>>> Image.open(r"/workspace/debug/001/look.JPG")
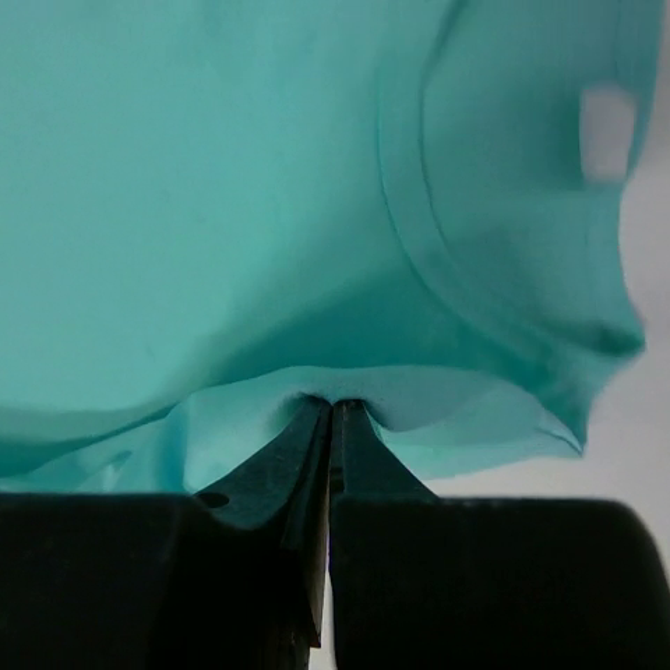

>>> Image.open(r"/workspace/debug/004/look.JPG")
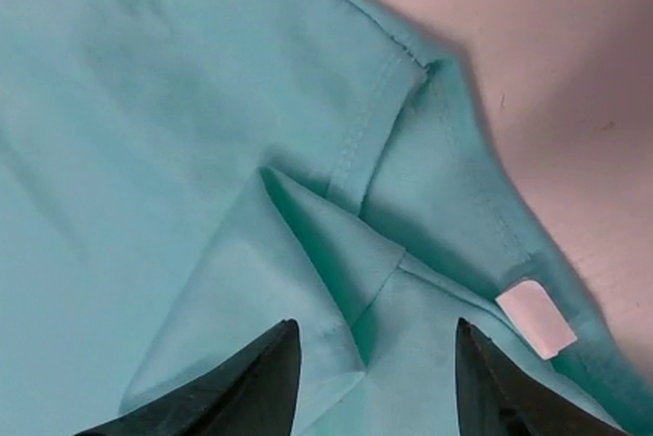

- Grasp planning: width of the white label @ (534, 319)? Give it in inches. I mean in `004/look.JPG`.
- Approx. 0.6 in.
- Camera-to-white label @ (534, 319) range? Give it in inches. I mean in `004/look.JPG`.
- Approx. 7.5 in.
